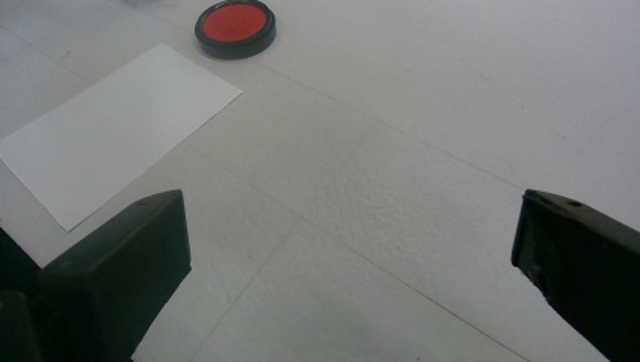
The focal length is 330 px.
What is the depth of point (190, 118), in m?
0.241
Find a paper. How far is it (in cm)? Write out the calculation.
Pixel: (79, 154)
Endpoints: (30, 190), (191, 62)
Span in the image = sqrt((191 - 30)^2 + (190 - 62)^2) = 206 px
True span: about 14.5 cm
Depth = focal length * true span / span in the image = 330 * 14.5 / 206 = 23.2 cm
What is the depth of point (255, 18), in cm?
28.2
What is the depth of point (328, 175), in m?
0.211
